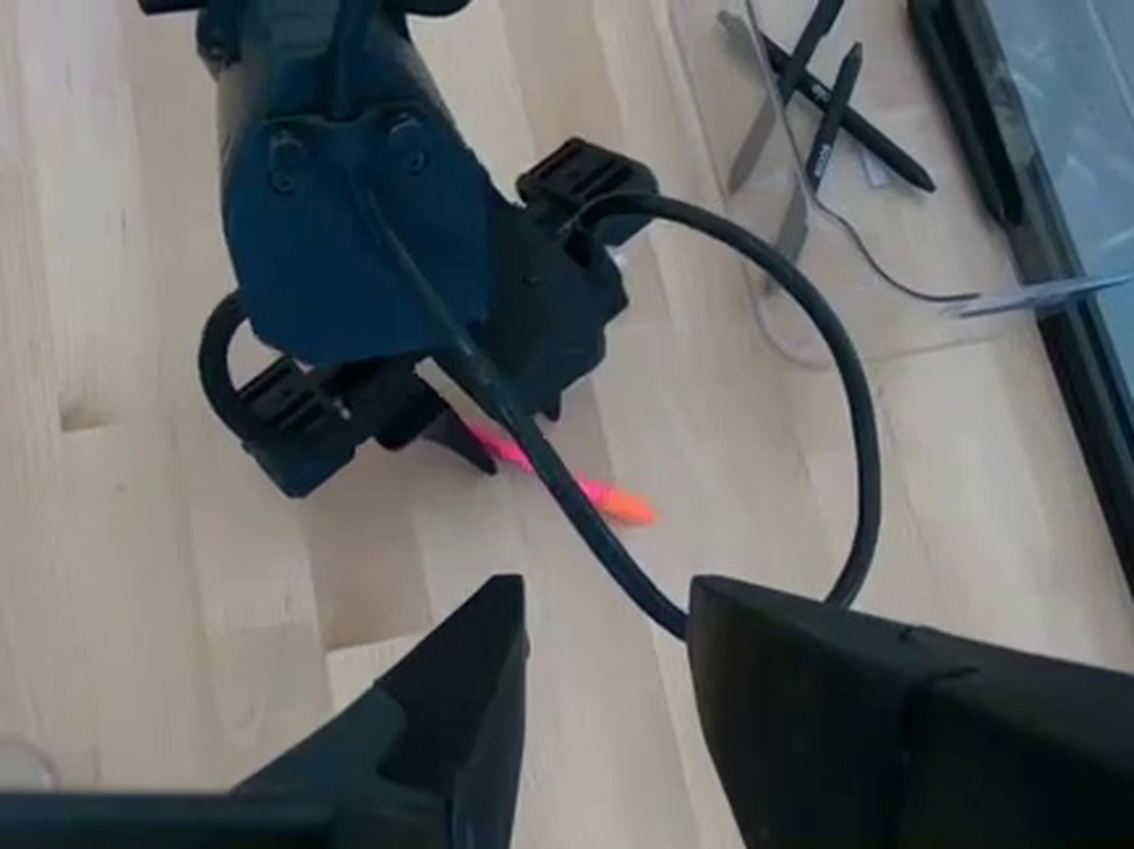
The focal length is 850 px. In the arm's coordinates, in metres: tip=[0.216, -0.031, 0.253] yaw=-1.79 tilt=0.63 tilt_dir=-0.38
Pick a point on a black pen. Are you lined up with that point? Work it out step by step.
Black pen: at (826, 134)
Where the gripper would land, going straight down: (469, 673)
Gap right in the image ~ 0.183 m
Gap up in the image ~ 0.275 m
Image right, in the arm's axes = (cos(yaw), sin(yaw)) = (cos(-1.79), sin(-1.79)) = (-0.217, -0.976)
Image up, in the arm's axes = (-sin(yaw), cos(yaw)) = (0.976, -0.217)
Move = gap right * image right + gap up * image up = 0.183 * (-0.217, -0.976) + 0.275 * (0.976, -0.217) = (0.229, -0.238) m
New position = tip + move = (0.216, -0.031) + (0.229, -0.238) = (0.445, -0.269) m
Length of the move = sqrt(0.229**2 + (-0.238)**2) = 0.330 m
Lined up (within 0.02 m)? 0.330 >= 0.02, so no
